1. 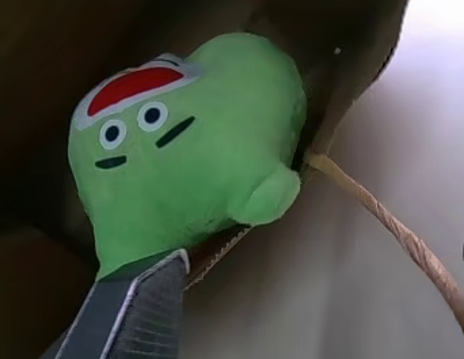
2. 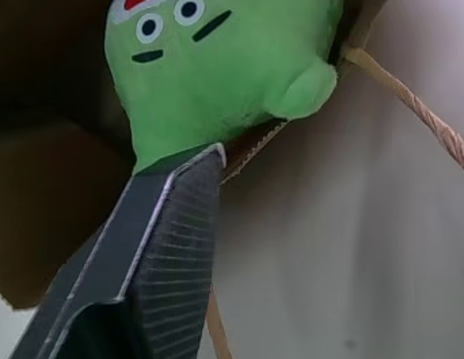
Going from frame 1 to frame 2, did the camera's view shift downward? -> Yes
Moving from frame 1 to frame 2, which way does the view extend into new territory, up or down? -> Down
